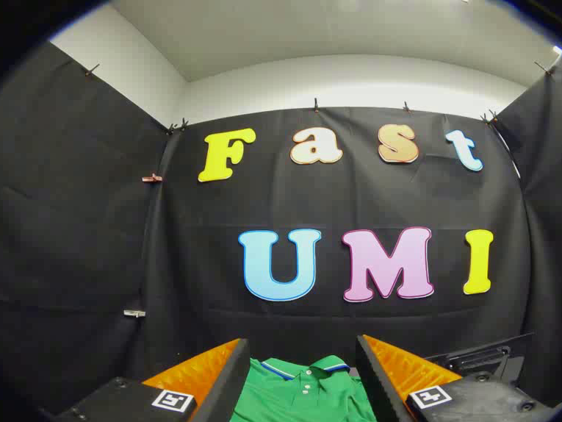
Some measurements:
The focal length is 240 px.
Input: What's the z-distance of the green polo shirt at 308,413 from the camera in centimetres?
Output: 18.1 centimetres
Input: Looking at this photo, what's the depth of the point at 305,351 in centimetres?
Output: 74.6 centimetres
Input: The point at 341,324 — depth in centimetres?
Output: 76.6 centimetres
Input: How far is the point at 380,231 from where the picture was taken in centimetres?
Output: 87.2 centimetres
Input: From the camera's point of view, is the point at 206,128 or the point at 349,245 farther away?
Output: The point at 206,128
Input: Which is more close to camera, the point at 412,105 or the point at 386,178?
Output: The point at 386,178
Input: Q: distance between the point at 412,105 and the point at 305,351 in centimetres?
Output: 153.2 centimetres
